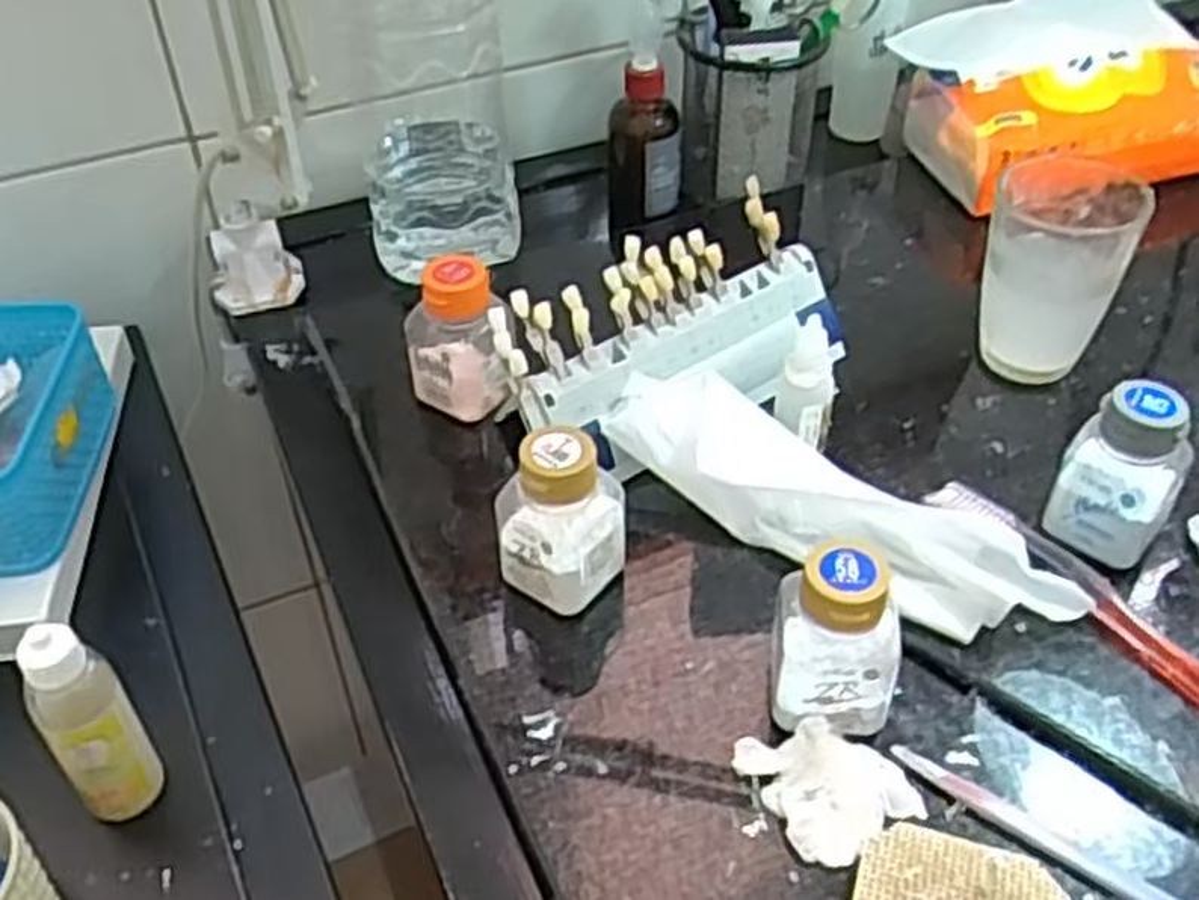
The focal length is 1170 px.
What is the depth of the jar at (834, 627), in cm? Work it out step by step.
Endpoints: (842, 541), (842, 735)
Physical size ~ 6.9 cm
Apparent size = 735 - 541 = 194 px
Depth = focal length * physical size / apparent size = 1170 * 6.9 / 194 = 41.6 cm
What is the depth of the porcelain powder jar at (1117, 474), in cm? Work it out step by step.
Endpoints: (1168, 384), (1082, 555)
Physical size ~ 7.7 cm
Apparent size = sqrt((1168 - 1082)**2 + (555 - 384)**2) = 191 px
Depth = focal length * physical size / apparent size = 1170 * 7.7 / 191 = 47.2 cm
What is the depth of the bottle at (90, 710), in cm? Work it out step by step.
Endpoints: (37, 623), (136, 816)
Physical size ~ 8.5 cm
Apparent size = sqrt((136 - 37)**2 + (816 - 623)**2) = 217 px
Depth = focal length * physical size / apparent size = 1170 * 8.5 / 217 = 45.8 cm
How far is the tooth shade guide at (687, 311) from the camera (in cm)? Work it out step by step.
Endpoints: (507, 405), (813, 259)
Physical size ~ 15.6 cm
Apparent size = sqrt((813 - 507)**2 + (405 - 259)**2) = 339 px
Depth = focal length * physical size / apparent size = 1170 * 15.6 / 339 = 53.8 cm
